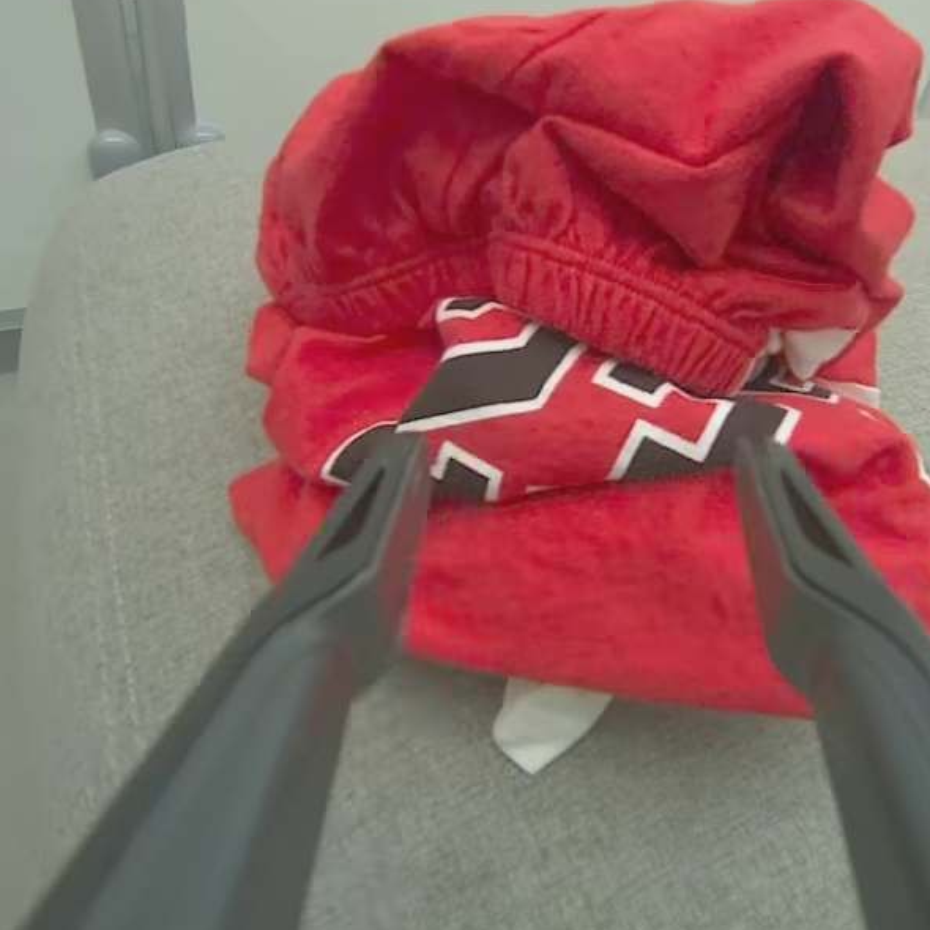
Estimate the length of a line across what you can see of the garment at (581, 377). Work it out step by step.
True size: about 12.9 cm
Opposite edges: (557, 18), (603, 691)
Size in pixels = sqrt((603 - 557)^2 + (691 - 18)^2) = 675 px
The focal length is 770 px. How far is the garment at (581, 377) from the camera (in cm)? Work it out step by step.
Depth = focal length * true size / size in pixels = 770 * 12.9 / 675 = 14.7 cm
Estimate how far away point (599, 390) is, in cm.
15.0
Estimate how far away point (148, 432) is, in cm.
23.3
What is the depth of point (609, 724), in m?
0.171
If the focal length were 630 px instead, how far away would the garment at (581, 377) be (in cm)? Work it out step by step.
Depth = focal length * true size / size in pixels = 630 * 12.9 / 675 = 12.0 cm
